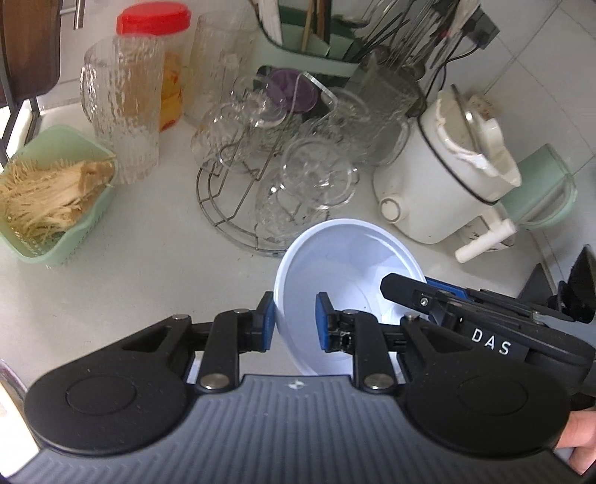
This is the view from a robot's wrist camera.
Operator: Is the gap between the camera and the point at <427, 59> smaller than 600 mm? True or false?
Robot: True
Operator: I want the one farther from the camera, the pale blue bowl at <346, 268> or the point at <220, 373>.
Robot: The pale blue bowl at <346, 268>
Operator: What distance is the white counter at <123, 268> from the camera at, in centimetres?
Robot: Roughly 23.7 cm
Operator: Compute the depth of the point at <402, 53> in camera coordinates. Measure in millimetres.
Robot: Roughly 400 mm
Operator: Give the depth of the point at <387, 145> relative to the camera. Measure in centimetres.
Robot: Roughly 36.8 cm
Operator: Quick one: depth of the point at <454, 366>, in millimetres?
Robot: Roughly 60 mm
